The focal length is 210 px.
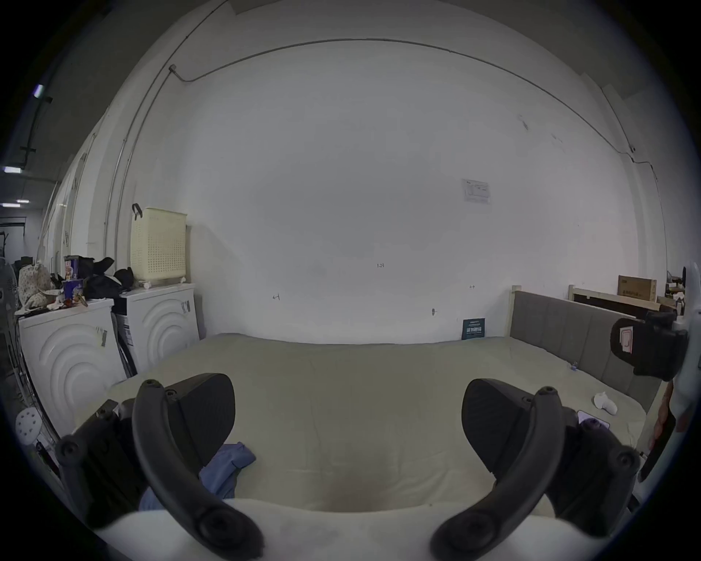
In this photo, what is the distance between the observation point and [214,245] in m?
1.244

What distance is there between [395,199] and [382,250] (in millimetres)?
319

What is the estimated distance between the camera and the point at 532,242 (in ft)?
3.732

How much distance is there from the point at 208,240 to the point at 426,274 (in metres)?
1.495

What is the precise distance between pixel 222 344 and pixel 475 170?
6.453 feet

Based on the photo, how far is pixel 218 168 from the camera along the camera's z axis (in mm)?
1200

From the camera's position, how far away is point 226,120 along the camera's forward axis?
3.820 ft

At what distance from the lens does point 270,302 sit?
124.8cm

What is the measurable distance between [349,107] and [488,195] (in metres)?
1.155

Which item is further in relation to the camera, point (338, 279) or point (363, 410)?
point (338, 279)

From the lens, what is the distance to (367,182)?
46.29 inches

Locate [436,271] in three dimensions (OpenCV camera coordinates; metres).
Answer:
(0.520, -0.058, 1.193)

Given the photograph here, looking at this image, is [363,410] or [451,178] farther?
[451,178]

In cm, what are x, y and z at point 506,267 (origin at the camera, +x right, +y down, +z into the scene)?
(106.4, -9.3, 116.5)

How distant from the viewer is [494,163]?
1103 mm

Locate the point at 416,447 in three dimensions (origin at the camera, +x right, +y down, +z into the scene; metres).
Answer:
(0.169, 0.428, 0.407)

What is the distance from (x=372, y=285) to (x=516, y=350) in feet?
3.077

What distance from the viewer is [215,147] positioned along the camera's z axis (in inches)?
46.63

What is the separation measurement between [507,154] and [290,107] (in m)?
1.684

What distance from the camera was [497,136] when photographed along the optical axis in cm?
107.5

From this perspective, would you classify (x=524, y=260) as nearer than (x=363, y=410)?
No
